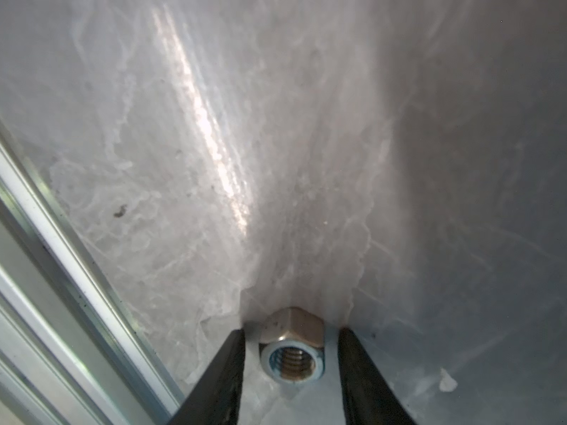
(1) How much distance separates the camera from the spot at pixel (345, 59) (m)? Number only.
Solution: 0.06
(2) Give the depth of the silver nut @ (292, 354) relative to the camera. Report lengths in m. Number only.
Solution: 0.09
(3) Pick the farther one: the spot at pixel (29, 155) or the spot at pixel (188, 391).
Solution: spot at pixel (188, 391)
(4) How do the spot at pixel (533, 244) and the spot at pixel (11, 398) compare, which is closer to the camera?
Solution: spot at pixel (533, 244)
(5) How far does the camera sit from the spot at pixel (496, 270) (m)? Number only.
Solution: 0.08
(6) quick q: the spot at pixel (188, 57) under 0.047 m from the cam? Reply YES or NO.
Solution: NO
(7) How far is the silver nut @ (292, 354) from the spot at pixel (496, 270) (m)? Number only.
Solution: 0.08
(8) How far do you reckon the spot at pixel (533, 244) is from the spot at pixel (188, 391) (m)? Number only.
Solution: 0.15
